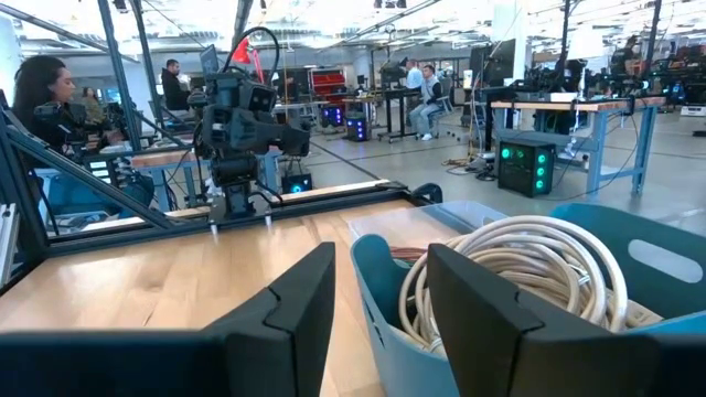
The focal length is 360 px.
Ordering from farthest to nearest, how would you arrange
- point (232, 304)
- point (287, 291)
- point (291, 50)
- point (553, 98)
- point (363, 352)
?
point (291, 50) → point (553, 98) → point (232, 304) → point (363, 352) → point (287, 291)

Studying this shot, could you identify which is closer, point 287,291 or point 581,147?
point 287,291

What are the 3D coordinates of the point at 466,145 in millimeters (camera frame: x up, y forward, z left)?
(777, 5369, -1710)

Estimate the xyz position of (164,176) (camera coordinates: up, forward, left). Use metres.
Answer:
(0.104, 1.871, 0.980)

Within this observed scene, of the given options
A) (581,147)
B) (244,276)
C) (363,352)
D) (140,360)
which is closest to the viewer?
(140,360)

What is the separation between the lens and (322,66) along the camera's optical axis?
540.2cm

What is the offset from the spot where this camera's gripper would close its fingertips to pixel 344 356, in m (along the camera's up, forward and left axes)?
(-0.138, 0.242, 0.018)

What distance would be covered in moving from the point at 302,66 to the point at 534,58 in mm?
3114

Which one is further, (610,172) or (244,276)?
(610,172)

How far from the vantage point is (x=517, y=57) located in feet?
13.30

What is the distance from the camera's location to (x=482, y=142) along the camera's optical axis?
449.5cm

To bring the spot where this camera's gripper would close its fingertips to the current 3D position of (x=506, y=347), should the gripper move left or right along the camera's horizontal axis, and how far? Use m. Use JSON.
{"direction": "right", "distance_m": 0.017}

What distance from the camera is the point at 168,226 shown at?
0.71 m

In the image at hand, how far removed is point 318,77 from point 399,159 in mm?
1768

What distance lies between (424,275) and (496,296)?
0.869 ft

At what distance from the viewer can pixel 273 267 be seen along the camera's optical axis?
1.783 ft

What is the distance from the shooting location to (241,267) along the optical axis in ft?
1.81

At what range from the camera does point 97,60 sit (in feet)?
13.91

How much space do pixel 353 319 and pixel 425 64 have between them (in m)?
5.62

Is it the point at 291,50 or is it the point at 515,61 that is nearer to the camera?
the point at 515,61

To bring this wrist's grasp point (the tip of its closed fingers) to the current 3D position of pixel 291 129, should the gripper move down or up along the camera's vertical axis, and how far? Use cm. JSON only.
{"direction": "up", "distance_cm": 12.9}

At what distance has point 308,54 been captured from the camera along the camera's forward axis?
5309mm

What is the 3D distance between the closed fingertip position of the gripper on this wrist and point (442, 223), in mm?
574

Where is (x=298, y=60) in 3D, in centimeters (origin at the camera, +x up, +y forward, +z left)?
(202.8, 530.7, 79.3)

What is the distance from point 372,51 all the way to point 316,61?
0.86m

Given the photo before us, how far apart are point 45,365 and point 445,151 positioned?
531.6cm

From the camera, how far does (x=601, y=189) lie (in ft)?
10.77
